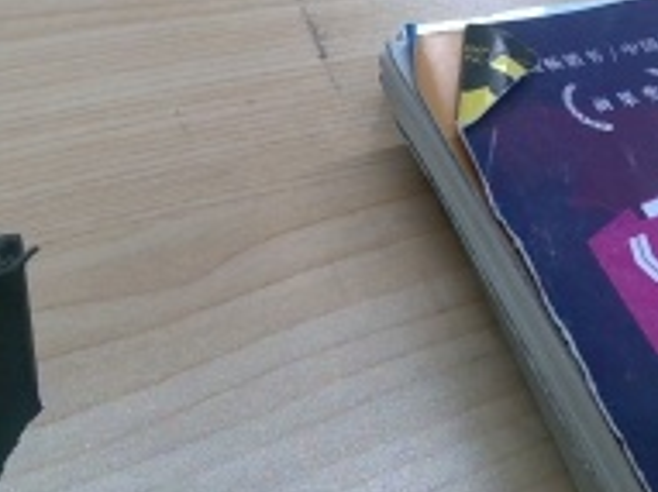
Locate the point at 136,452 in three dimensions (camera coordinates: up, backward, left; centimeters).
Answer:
(-4.0, -14.3, 3.7)

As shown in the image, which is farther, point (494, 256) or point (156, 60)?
point (156, 60)

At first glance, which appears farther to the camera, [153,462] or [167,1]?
[167,1]

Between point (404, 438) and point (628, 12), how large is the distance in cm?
11.4

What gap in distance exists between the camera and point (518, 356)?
15.8 cm

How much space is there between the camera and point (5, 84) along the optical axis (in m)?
0.194

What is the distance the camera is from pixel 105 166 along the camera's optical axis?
0.593 feet

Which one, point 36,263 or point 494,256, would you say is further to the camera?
point 36,263

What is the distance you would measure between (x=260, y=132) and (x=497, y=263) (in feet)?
0.251

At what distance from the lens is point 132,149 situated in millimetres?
185

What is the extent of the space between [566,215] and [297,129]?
7.6cm

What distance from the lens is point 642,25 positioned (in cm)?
17.9

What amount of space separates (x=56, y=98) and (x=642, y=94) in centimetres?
14.3

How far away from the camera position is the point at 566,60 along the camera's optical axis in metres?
0.169

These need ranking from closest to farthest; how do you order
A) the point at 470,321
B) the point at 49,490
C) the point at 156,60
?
the point at 49,490 < the point at 470,321 < the point at 156,60

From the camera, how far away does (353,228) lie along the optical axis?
17.6 cm

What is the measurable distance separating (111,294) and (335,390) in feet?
0.174

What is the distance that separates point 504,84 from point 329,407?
75 millimetres

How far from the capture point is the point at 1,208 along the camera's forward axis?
0.566 ft

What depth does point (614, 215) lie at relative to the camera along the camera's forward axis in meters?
0.145

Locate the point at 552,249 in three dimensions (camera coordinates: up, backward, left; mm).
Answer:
(-1, -137, -40)

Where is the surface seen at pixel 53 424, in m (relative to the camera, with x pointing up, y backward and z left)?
(-0.035, -0.145, 0.055)

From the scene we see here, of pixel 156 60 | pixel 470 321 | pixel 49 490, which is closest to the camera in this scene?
pixel 49 490
